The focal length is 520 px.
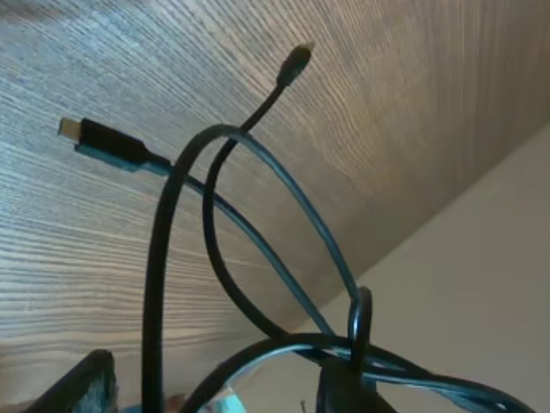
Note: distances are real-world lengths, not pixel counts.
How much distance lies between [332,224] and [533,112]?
33.4cm

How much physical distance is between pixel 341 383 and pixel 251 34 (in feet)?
0.64

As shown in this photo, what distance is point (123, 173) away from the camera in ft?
0.86

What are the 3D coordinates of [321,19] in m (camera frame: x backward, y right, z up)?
(-0.267, 0.023, 0.096)

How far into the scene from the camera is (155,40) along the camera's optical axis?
20.8cm

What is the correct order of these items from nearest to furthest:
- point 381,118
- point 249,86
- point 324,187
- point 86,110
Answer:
point 86,110
point 249,86
point 381,118
point 324,187

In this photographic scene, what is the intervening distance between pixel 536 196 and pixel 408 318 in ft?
0.82

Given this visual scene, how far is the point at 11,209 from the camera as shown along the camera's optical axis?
231 mm

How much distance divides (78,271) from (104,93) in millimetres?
142

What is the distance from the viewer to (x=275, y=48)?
0.860ft

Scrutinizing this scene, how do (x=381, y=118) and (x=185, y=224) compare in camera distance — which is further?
(x=381, y=118)

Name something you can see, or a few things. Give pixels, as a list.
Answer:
- plug (96, 139)
- cables (160, 239)

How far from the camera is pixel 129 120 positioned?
0.23m

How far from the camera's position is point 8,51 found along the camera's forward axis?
0.17m

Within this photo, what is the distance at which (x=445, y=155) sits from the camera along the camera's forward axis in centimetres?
60.4

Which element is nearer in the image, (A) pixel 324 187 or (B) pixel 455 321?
(A) pixel 324 187

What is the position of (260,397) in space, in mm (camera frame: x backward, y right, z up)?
(-879, -26, -322)

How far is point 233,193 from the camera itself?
35.7 cm
